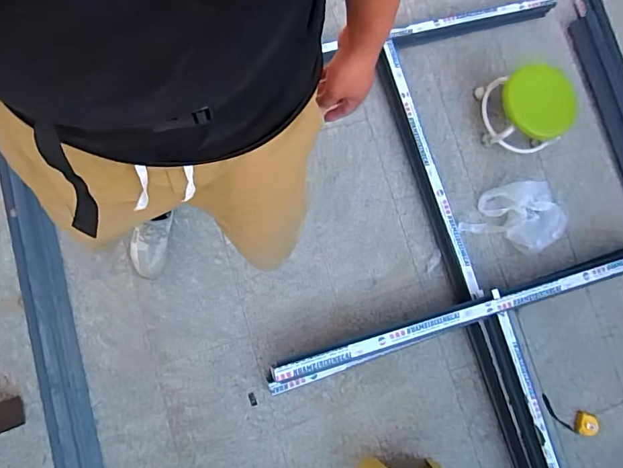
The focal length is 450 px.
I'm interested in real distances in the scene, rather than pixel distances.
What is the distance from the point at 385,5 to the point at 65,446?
53.63 inches

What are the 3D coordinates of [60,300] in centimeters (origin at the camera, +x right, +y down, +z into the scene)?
(-73.8, 19.7, 128.7)

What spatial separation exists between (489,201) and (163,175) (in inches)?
50.02

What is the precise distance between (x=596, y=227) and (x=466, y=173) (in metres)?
0.494

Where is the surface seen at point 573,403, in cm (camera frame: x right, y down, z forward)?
(87.1, 56.3, 155.9)

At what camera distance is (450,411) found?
58.53 inches

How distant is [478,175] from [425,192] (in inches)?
9.22

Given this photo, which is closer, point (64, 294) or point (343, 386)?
point (64, 294)

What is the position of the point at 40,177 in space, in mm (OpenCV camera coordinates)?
(-371, -78, 597)

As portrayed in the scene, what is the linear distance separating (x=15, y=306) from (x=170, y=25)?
4.259 feet

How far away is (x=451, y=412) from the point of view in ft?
4.876

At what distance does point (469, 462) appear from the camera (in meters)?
1.460

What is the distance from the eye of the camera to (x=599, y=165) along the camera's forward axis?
1686 millimetres

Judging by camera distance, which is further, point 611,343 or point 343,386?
point 611,343

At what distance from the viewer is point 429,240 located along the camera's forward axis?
152.3 centimetres

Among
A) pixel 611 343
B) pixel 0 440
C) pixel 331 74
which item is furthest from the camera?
pixel 611 343

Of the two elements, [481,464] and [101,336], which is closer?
[101,336]

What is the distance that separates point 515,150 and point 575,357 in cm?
73.0

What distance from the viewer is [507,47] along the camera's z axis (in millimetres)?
1733

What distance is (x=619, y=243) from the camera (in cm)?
166.1

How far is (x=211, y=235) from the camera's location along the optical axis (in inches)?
54.57

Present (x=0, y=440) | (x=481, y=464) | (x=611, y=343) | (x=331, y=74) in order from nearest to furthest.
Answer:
(x=331, y=74) → (x=0, y=440) → (x=481, y=464) → (x=611, y=343)

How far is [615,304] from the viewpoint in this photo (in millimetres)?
1625
